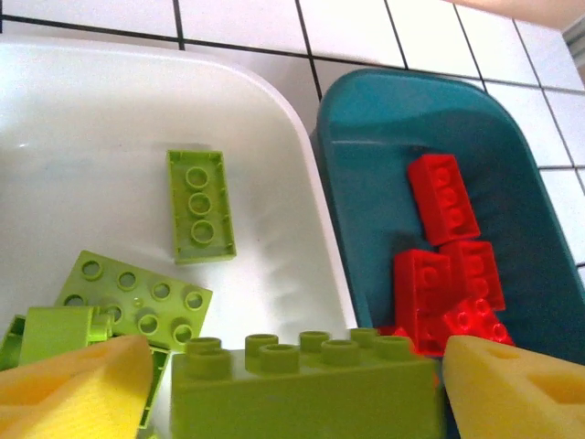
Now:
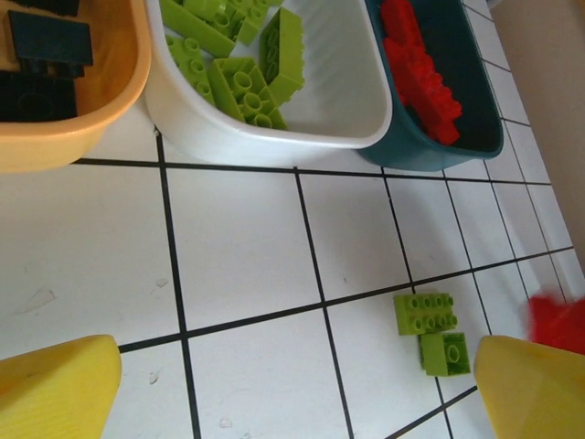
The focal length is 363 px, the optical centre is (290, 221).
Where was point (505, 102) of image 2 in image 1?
out of view
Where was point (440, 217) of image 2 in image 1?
out of view
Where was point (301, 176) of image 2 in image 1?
out of view
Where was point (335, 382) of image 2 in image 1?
out of view
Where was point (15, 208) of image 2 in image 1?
out of view
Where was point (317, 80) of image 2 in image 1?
hidden
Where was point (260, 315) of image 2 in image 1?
out of view
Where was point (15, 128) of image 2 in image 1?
out of view
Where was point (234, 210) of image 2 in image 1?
out of view
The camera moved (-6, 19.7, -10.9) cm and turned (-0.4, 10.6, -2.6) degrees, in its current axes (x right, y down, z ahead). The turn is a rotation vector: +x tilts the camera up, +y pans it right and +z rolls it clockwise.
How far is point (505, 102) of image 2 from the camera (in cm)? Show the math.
Match in image 1: out of view, so can't triangulate
Depth by eye ≈ 54.7 cm
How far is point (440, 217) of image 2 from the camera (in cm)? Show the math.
Match in image 1: out of view, so can't triangulate
Depth by eye ≈ 36.3 cm
